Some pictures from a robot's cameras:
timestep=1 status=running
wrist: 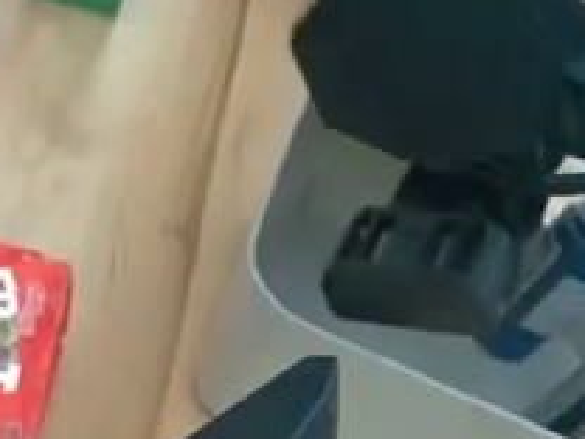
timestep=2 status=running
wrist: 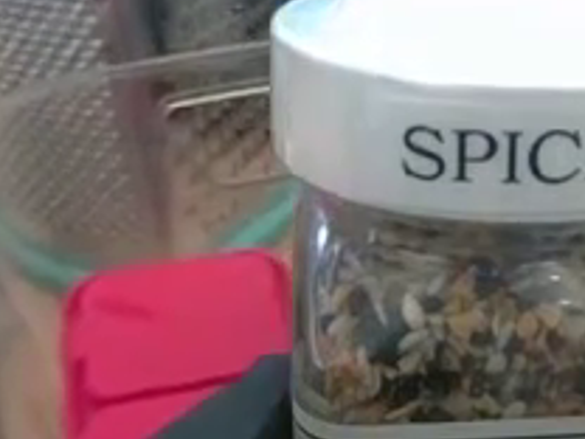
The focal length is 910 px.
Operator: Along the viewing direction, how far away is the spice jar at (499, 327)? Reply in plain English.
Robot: Its depth is about 0.076 m.
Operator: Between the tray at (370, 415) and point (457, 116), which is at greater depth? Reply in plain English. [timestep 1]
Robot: That would be the tray at (370, 415).
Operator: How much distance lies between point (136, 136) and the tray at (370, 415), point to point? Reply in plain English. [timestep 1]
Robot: Estimated: 0.178 m.
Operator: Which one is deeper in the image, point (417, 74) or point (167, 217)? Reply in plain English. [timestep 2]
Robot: I'd go with point (167, 217).
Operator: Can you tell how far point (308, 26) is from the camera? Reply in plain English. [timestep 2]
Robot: I'd say 0.080 m.
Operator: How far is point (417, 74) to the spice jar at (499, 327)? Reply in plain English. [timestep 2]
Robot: About 0.023 m.
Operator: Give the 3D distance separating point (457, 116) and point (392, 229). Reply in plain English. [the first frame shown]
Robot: About 0.077 m.
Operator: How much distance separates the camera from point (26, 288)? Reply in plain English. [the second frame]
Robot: Close to 0.319 m.
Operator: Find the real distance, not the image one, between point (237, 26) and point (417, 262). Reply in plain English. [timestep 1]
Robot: They're about 0.269 m apart.
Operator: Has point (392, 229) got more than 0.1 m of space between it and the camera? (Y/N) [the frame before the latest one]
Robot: Y.
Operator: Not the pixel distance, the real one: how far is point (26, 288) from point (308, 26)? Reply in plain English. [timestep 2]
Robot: approx 0.258 m
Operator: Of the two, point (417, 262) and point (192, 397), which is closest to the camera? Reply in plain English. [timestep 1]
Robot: Point (417, 262) is in front.
